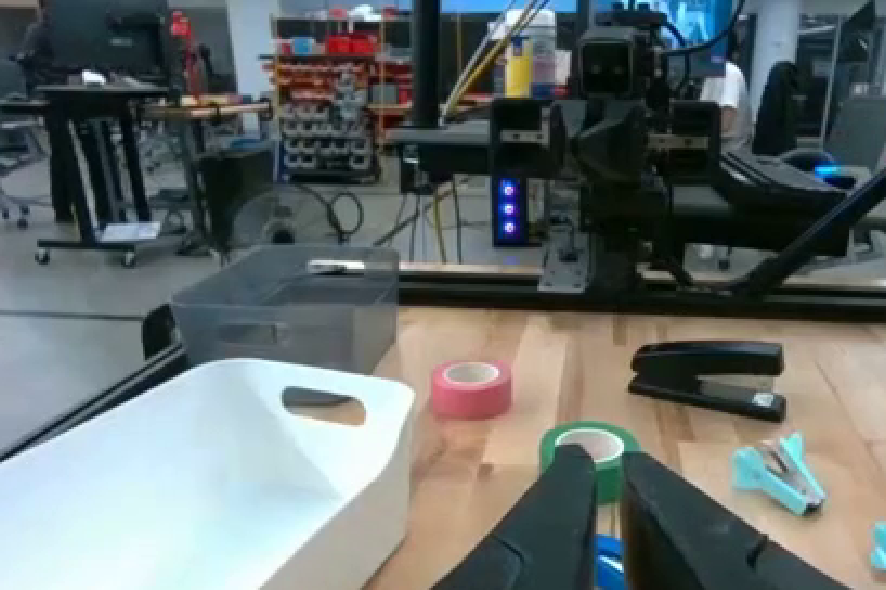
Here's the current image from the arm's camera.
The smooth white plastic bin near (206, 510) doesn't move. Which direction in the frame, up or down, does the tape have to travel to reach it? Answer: down
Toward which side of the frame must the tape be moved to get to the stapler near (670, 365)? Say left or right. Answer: right
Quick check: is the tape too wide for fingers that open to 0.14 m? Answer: nope
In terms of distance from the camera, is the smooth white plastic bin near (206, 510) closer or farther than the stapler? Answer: closer
